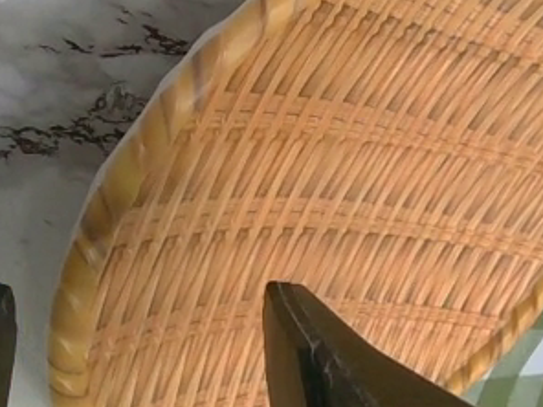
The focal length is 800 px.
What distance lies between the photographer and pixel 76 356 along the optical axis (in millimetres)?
157

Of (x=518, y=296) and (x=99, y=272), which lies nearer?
(x=99, y=272)

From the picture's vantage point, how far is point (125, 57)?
0.509ft

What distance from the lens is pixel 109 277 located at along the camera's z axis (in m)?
0.157

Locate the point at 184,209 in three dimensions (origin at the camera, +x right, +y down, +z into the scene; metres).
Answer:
(-0.018, 0.001, 0.164)

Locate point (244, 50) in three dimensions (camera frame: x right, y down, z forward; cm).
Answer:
(-0.5, -2.7, 13.9)

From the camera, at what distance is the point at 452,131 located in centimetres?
21.1

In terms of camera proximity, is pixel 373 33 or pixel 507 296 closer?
pixel 373 33

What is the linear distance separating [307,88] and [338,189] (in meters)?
0.039

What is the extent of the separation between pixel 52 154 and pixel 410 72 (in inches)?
3.29

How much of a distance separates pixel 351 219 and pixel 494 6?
0.062 meters

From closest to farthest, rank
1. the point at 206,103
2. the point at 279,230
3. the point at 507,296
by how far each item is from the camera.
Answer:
the point at 206,103
the point at 279,230
the point at 507,296

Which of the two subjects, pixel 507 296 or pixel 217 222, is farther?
pixel 507 296

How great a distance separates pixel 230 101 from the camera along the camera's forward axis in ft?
0.499

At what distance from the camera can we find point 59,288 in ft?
0.486

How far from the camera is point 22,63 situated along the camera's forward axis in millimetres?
143

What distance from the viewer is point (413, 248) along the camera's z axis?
0.766ft

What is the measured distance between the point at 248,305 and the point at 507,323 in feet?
0.342

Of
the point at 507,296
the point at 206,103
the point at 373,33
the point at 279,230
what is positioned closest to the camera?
the point at 206,103

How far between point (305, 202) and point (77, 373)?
2.71 inches

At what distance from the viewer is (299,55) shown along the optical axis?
158 mm

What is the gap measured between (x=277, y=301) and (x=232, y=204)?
0.146ft

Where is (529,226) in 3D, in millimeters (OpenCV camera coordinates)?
(77, 7, 249)
